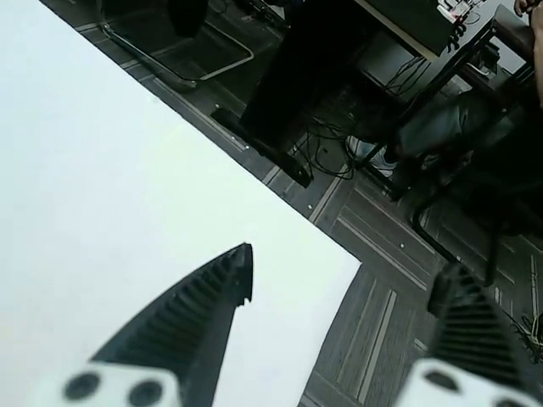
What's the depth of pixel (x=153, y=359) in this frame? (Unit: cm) 8.2 cm
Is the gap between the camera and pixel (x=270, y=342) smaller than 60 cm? yes
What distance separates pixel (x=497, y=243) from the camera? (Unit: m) 1.841 m
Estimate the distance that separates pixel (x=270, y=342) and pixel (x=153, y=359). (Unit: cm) 29.7 cm
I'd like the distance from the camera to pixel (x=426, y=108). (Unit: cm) 152.1 cm
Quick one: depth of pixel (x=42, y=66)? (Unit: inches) 17.1 in
